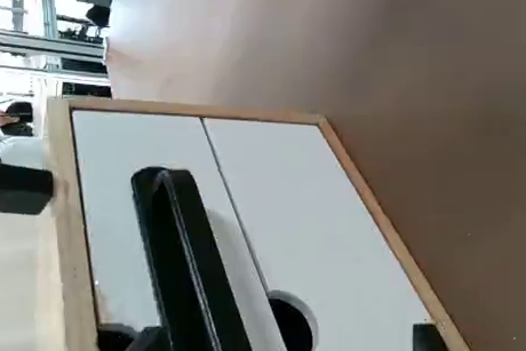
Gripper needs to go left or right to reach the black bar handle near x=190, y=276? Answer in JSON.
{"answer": "left"}

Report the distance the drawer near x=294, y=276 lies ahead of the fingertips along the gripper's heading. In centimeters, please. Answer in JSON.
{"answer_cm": 9.2}

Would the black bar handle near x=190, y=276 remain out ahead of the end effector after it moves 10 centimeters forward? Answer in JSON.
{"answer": false}

